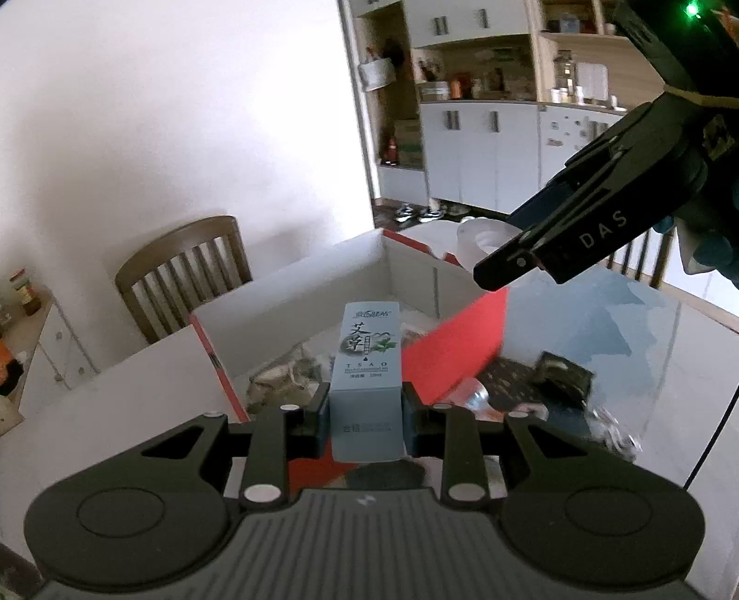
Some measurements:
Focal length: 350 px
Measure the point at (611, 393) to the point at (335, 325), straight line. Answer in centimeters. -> 36.6 cm
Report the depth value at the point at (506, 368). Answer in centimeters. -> 37.0 cm
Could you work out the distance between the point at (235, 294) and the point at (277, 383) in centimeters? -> 12.0 cm
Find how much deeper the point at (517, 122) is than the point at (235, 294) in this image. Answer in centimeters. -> 144.6 cm
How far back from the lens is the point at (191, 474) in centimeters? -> 5.9 cm
